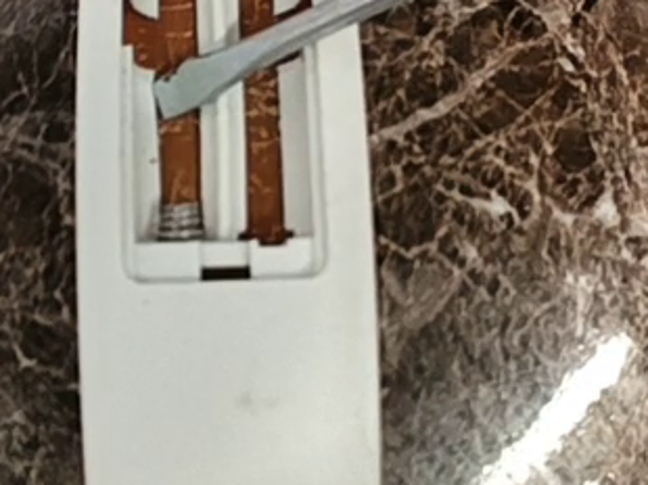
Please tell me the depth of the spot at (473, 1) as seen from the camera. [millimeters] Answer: It's 116 millimeters away.
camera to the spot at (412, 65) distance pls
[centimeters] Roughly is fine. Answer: Somewhere near 11 centimeters.
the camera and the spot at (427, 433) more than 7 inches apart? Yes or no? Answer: no
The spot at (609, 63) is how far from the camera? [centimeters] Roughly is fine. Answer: 12 centimeters or so.
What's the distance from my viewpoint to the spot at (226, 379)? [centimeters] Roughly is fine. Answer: I'd say 8 centimeters.
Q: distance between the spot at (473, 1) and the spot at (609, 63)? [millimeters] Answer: 27 millimeters
